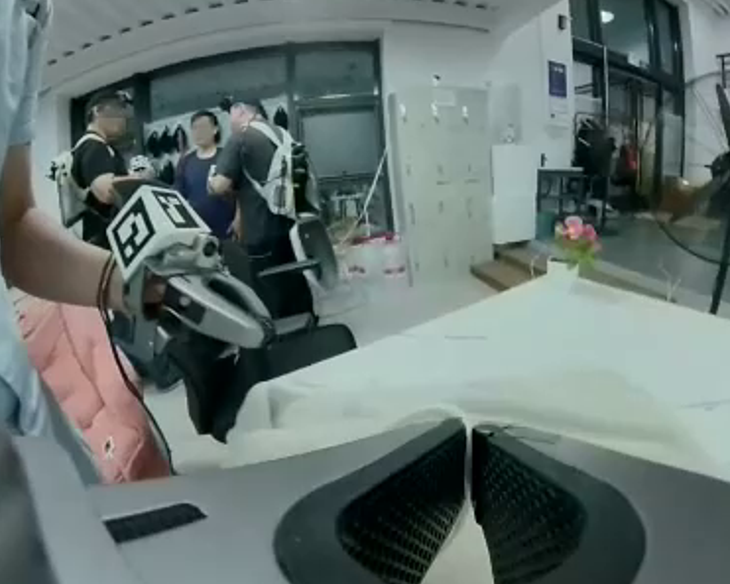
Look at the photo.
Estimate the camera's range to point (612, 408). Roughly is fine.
approximately 24 cm

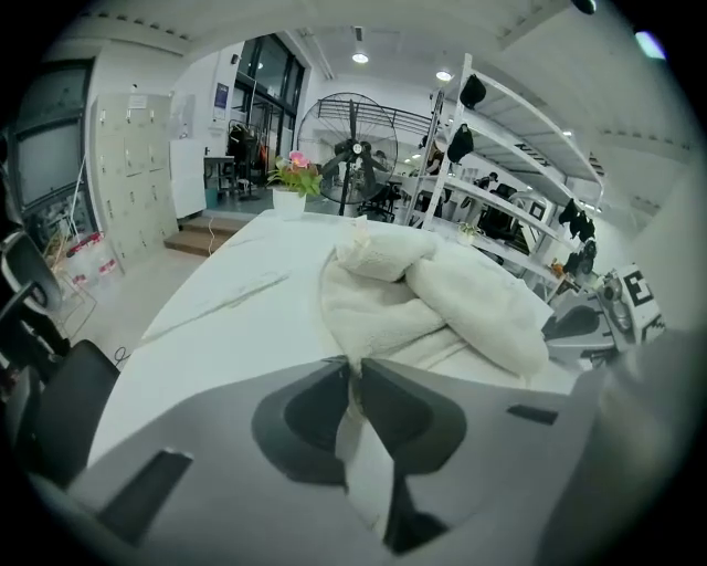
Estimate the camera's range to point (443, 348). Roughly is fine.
approximately 13 cm

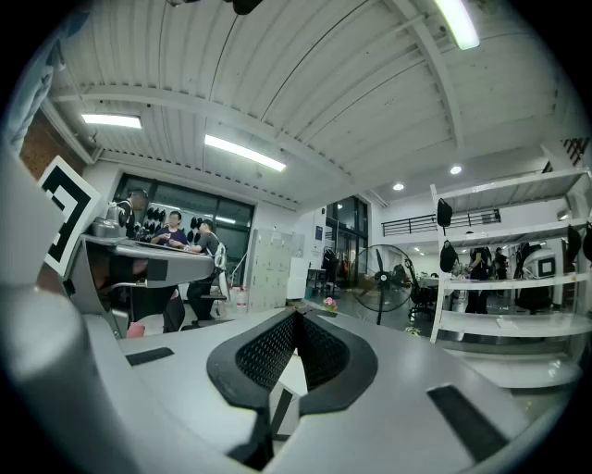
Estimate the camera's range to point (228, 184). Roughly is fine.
approximately 300 cm

